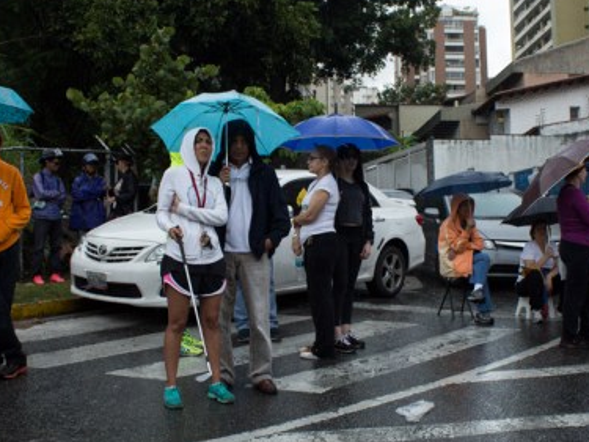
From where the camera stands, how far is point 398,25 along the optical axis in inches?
1094

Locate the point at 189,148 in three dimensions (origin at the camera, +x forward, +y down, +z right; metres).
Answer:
(5.16, -0.48, -0.70)

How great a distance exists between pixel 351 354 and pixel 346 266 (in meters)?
0.79

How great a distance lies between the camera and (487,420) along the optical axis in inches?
191

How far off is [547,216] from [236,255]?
4.34 meters

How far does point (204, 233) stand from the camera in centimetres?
511

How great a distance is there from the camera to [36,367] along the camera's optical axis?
21.4ft

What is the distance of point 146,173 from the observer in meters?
14.2

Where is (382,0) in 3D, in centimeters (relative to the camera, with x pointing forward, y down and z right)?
(2835, -801, 321)

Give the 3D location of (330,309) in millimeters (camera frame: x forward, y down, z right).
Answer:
(6540, 746, 307)

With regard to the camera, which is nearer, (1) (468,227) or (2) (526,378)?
(2) (526,378)

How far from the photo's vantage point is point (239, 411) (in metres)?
5.08

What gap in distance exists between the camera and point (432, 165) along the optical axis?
22.7 meters

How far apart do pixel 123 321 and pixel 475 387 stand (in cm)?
441

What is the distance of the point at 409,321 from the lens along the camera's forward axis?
8.58m

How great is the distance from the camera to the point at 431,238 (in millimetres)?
12939

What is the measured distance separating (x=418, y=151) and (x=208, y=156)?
19.3 metres

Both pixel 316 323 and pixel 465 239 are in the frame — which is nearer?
pixel 316 323

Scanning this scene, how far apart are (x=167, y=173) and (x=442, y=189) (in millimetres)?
4552

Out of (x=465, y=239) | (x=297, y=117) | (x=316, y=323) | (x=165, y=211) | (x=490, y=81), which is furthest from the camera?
(x=490, y=81)

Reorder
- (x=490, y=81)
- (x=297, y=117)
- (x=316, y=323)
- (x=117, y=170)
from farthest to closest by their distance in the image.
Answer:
(x=490, y=81) → (x=297, y=117) → (x=117, y=170) → (x=316, y=323)

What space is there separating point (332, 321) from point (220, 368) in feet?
4.57

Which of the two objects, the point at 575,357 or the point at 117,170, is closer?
the point at 575,357
